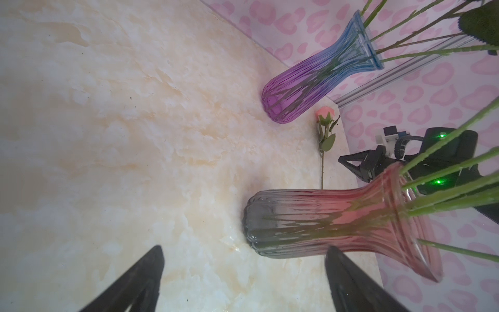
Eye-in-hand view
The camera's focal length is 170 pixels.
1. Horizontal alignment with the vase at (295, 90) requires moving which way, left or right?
right
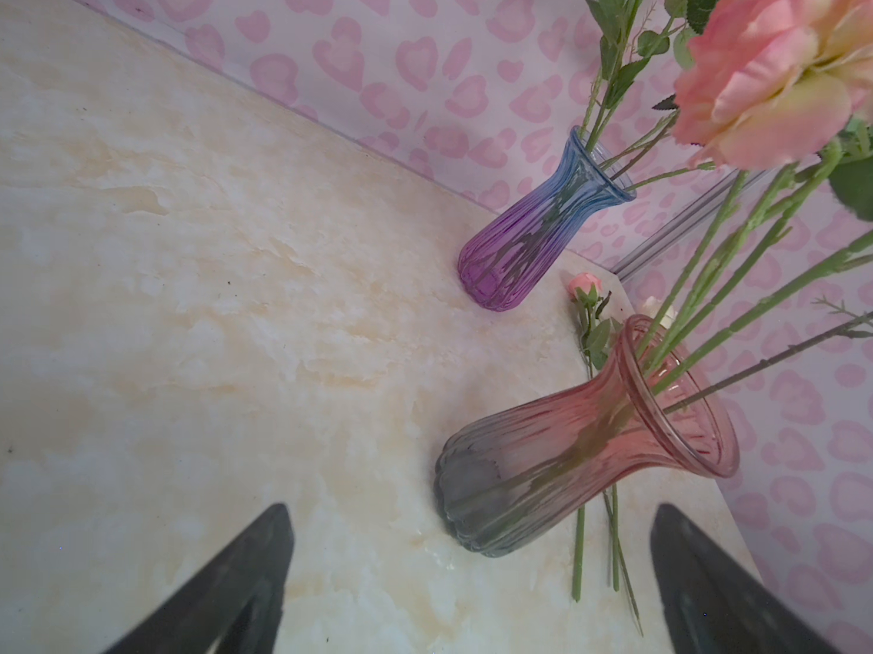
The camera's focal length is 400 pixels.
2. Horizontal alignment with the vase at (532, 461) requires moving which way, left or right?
right
